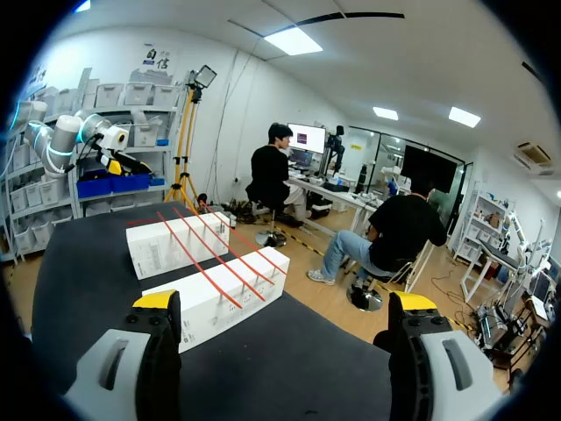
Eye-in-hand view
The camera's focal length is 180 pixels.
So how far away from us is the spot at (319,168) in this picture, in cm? about 322.2 centimeters
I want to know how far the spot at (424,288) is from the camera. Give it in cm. about 166.6 centimeters
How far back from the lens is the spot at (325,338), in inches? about 12.0 inches
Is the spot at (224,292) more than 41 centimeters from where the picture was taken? no
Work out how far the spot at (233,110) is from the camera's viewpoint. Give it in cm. about 247.0 centimeters
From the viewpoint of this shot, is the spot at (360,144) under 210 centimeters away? no
